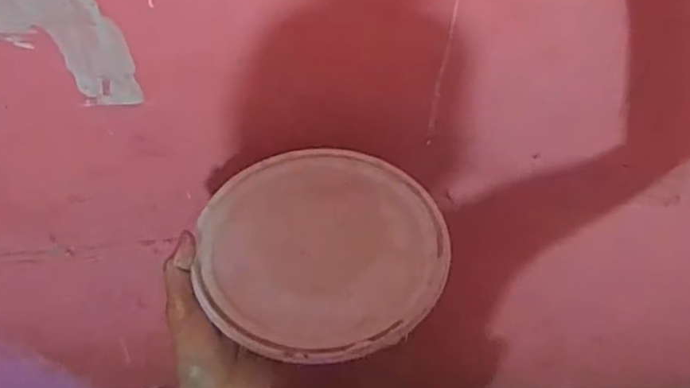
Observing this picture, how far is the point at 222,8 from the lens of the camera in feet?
1.481

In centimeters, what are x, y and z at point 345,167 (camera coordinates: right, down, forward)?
(0.0, -2.1, 50.6)

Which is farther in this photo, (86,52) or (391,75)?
(391,75)

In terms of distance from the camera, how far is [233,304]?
1.384 feet

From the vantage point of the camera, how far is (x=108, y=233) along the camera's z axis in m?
0.702

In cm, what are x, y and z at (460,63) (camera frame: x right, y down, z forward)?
(9.3, -10.5, 51.2)

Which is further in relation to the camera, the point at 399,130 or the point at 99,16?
the point at 399,130

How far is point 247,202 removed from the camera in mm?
483

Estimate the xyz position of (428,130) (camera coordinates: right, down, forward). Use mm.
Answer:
(77, -58, 586)

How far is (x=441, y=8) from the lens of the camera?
464mm

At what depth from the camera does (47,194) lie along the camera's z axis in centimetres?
65.6

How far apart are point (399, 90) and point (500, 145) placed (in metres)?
0.138

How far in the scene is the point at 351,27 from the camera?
0.486 m

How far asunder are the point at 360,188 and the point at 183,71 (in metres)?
0.168

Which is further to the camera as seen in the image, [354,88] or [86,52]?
[354,88]

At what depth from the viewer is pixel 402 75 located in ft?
1.736

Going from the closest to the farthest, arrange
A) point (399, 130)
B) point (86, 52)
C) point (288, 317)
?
1. point (288, 317)
2. point (86, 52)
3. point (399, 130)

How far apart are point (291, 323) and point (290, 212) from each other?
0.317ft

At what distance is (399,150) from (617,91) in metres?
0.200

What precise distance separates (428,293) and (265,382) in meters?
0.125

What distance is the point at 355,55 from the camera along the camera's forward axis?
51.4 centimetres

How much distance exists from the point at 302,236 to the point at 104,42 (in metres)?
0.202

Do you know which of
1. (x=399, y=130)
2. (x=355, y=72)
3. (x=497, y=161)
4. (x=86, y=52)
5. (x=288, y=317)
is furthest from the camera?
(x=497, y=161)
